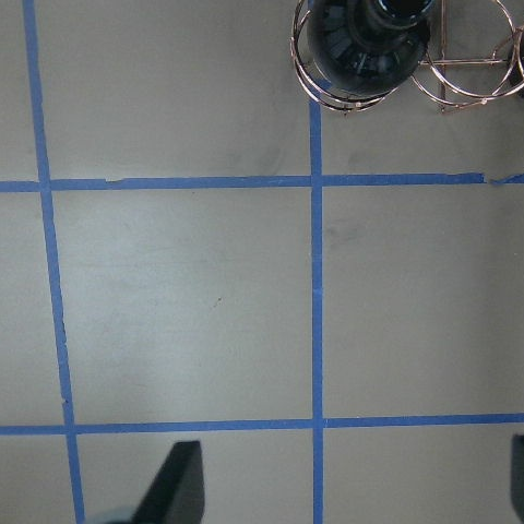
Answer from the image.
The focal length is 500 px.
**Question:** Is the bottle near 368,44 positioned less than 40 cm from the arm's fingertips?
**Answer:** Yes.

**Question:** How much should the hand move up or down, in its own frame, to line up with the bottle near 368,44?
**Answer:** 16.2 cm up.

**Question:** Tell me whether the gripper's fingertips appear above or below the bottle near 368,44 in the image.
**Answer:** Below.

